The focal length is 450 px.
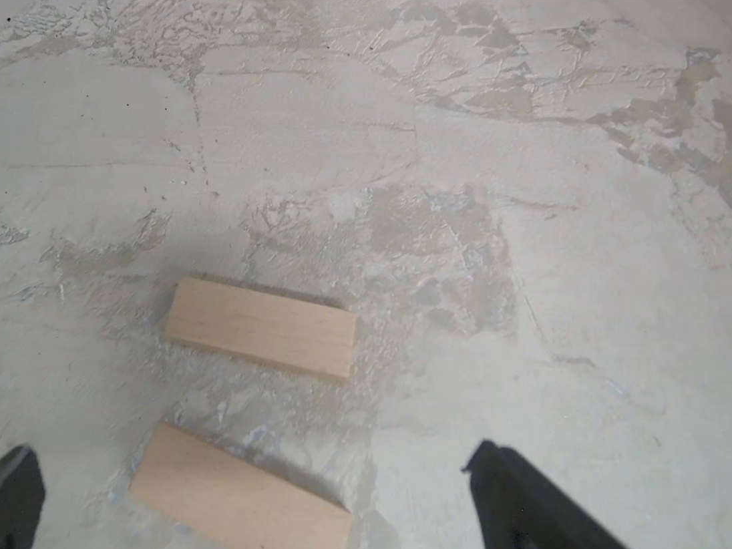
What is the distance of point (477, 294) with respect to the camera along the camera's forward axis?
24.9 centimetres

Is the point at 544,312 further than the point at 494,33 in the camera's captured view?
No

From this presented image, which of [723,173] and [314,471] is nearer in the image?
[314,471]

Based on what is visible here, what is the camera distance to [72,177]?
0.794 feet

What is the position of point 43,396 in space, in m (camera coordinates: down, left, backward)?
(0.057, 0.159, -0.202)

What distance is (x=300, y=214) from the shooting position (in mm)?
252

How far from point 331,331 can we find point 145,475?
0.10m

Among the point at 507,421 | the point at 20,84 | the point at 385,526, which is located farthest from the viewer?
the point at 20,84

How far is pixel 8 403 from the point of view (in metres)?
0.20

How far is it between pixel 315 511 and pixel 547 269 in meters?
0.16

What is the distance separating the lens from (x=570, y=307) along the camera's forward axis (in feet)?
0.83

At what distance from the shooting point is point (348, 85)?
0.29m

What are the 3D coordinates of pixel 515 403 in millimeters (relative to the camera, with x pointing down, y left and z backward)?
(53, -65, -233)

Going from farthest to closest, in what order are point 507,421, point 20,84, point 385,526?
point 20,84 → point 507,421 → point 385,526

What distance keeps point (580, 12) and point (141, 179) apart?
1.039 ft

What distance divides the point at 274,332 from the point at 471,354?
0.314ft

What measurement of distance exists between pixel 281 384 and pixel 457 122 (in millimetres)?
180

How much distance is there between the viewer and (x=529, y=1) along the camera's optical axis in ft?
1.08

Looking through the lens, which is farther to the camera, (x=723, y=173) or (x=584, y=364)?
(x=723, y=173)

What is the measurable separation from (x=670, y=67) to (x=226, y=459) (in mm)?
344

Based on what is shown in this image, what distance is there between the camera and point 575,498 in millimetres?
222

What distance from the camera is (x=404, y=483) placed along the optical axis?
21.6 centimetres

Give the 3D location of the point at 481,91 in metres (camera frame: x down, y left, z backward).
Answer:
(-0.110, -0.071, -0.296)
